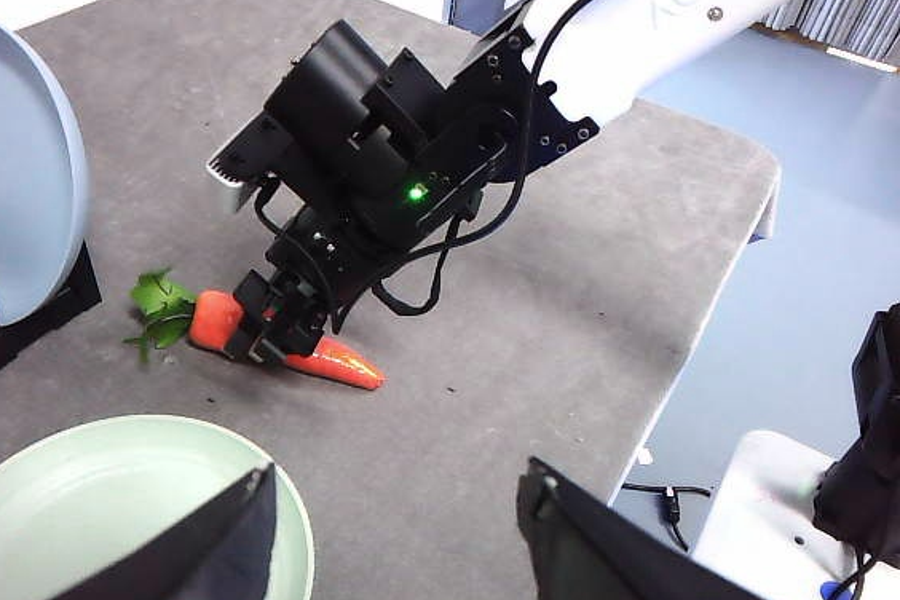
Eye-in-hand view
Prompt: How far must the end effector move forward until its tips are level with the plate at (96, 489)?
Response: around 26.2 centimeters

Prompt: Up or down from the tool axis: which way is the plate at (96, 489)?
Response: down

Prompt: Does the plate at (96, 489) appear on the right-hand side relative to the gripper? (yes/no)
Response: no

